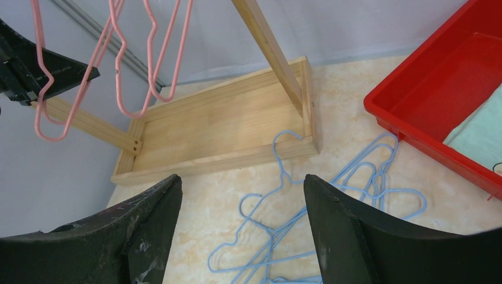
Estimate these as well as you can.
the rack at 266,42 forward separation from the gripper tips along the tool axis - 29.0 cm
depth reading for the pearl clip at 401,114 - no pearl clip in view
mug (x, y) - mug not visible
